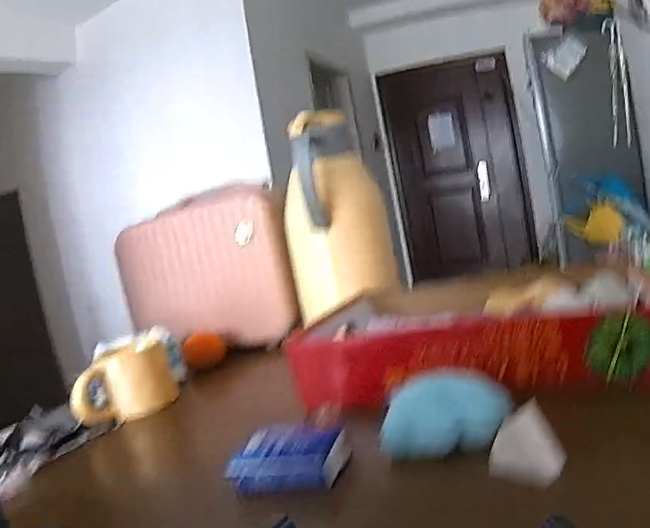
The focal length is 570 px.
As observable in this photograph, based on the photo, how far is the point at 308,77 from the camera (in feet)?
12.45

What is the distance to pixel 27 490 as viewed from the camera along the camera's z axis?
474 millimetres

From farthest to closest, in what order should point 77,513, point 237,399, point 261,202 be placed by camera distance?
1. point 261,202
2. point 237,399
3. point 77,513

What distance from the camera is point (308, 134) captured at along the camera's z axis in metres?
0.69

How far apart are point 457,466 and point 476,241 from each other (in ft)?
15.62

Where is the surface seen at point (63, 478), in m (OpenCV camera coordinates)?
(-0.264, 0.191, 0.489)

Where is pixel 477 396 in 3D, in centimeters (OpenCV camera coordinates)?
(10.5, 9.0, 37.5)

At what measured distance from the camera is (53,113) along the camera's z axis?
12.090 ft

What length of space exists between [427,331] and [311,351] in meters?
0.10

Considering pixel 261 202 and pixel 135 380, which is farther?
pixel 261 202

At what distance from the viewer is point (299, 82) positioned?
365.2 centimetres

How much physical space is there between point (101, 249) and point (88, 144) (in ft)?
2.36

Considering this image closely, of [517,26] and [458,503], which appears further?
[517,26]

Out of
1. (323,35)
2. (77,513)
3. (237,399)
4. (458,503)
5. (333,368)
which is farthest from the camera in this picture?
(323,35)

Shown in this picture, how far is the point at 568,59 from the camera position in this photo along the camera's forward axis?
2.86 m

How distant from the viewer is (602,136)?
2.87 m

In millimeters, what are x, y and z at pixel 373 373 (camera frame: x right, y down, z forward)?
(40, 92, 473)

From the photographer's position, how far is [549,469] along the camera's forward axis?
0.30 metres

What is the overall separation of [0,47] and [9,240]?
3.12m

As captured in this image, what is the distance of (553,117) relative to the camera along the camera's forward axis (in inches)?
117.19

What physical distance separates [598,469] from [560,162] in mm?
3035

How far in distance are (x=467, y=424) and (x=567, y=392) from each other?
113 mm

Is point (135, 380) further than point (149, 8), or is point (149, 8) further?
point (149, 8)
